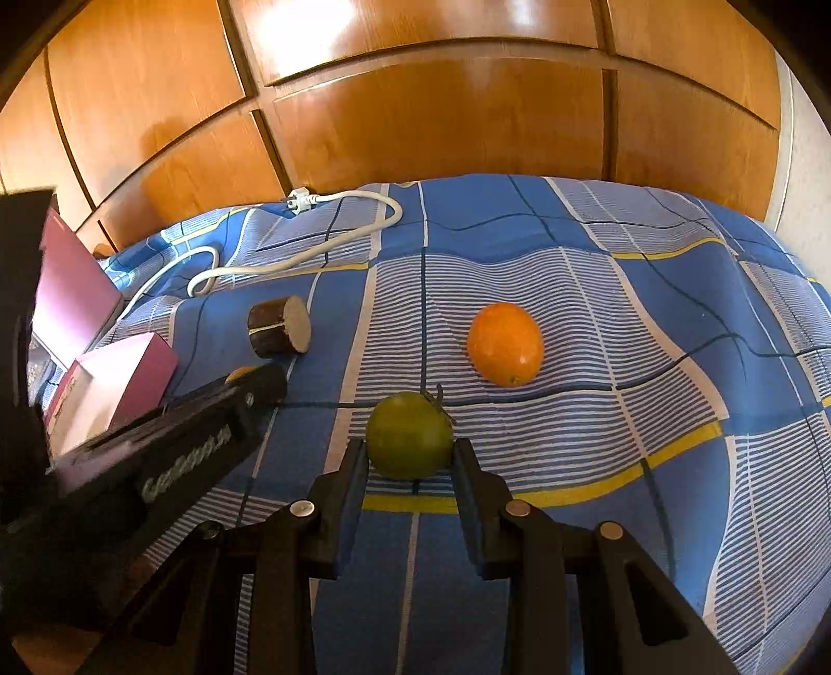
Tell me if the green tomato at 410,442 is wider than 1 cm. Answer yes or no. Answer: yes
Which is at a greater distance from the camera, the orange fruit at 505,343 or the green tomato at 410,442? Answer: the orange fruit
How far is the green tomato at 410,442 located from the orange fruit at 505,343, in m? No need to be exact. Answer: ~0.06 m
